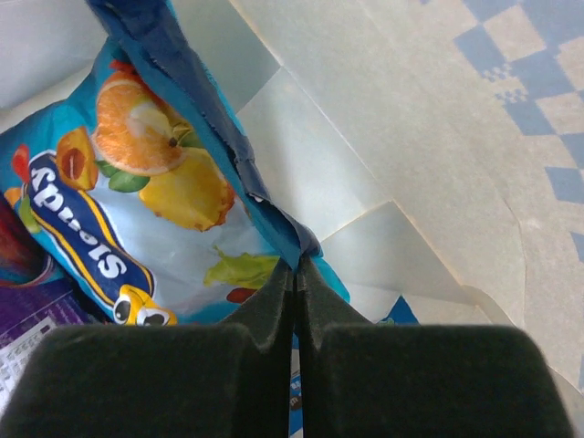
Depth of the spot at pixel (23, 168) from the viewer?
The spot at pixel (23, 168) sits about 15.4 cm away.

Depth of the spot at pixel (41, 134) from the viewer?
The spot at pixel (41, 134) sits about 15.1 cm away.

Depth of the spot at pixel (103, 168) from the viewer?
The spot at pixel (103, 168) sits about 14.7 cm away.

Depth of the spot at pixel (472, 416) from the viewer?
The spot at pixel (472, 416) sits about 2.9 cm away.

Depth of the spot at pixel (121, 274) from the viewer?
The spot at pixel (121, 274) sits about 15.4 cm away.

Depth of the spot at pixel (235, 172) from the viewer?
The spot at pixel (235, 172) sits about 13.0 cm away.

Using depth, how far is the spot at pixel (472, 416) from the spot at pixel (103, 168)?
Approximately 15.6 cm.

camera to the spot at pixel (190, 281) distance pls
It's 15.5 cm away.

